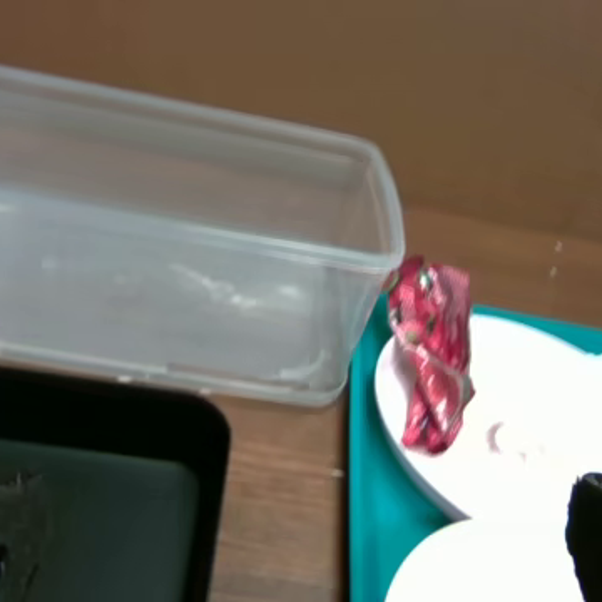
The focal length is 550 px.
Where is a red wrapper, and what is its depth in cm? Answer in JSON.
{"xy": [430, 285], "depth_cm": 35.1}
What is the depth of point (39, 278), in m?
0.276
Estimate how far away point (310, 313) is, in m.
0.284
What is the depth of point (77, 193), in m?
0.435
